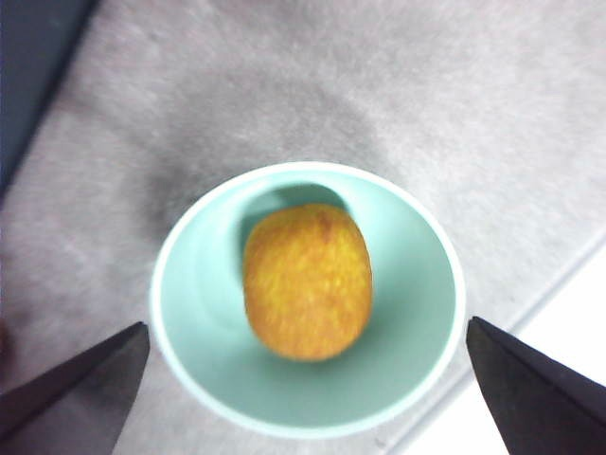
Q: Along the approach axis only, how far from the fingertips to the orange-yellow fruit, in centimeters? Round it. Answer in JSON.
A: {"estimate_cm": 5}
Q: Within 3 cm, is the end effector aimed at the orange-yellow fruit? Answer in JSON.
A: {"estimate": true}
